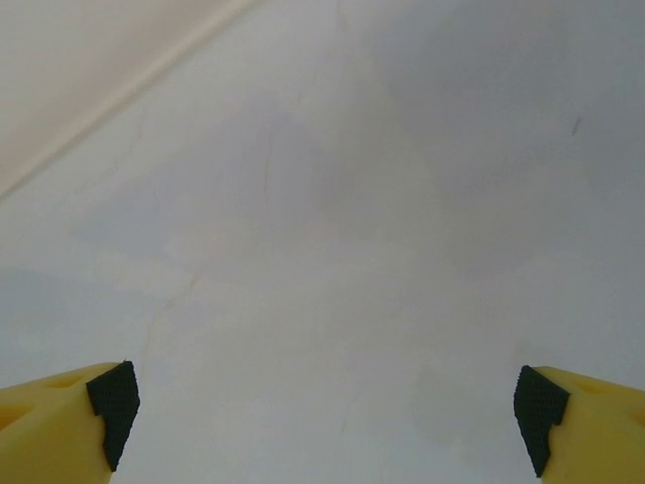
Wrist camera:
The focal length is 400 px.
Measured from the camera, the surface at (619, 18) is 21.4 cm away.
In this photo, of the surface at (574, 414) and the surface at (602, 367), the one closer to the camera is the surface at (574, 414).
The distance from the camera to the surface at (77, 270) comes out to 37.2 cm.
The straight-line distance between the surface at (77, 270) and the surface at (619, 18) is 44.9 cm.
